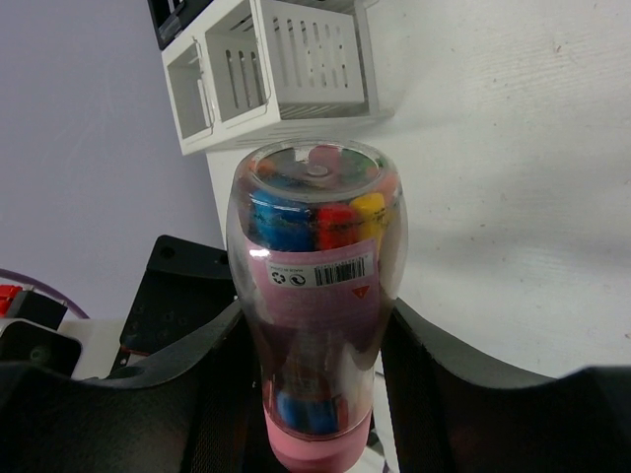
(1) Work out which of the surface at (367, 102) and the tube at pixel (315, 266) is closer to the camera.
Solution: tube at pixel (315, 266)
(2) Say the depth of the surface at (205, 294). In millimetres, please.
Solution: 209
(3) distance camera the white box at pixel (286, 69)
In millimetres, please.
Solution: 284
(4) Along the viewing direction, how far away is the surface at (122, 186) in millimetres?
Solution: 625
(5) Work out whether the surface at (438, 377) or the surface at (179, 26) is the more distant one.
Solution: surface at (179, 26)
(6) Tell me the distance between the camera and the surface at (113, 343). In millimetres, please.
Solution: 198
